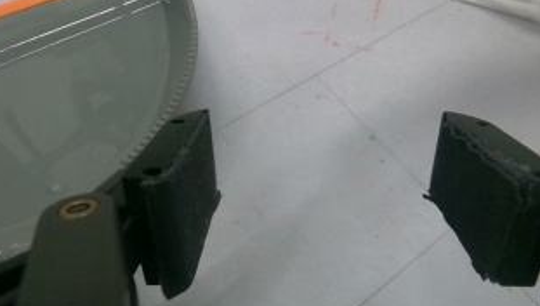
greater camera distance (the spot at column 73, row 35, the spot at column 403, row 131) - The spot at column 73, row 35
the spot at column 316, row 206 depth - 15.0 centimetres
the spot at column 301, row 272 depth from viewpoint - 13.7 centimetres
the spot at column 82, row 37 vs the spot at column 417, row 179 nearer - The spot at column 417, row 179
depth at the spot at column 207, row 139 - 10.6 centimetres
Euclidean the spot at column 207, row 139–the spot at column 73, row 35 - 13.3 centimetres
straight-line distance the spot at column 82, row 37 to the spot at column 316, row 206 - 14.4 centimetres
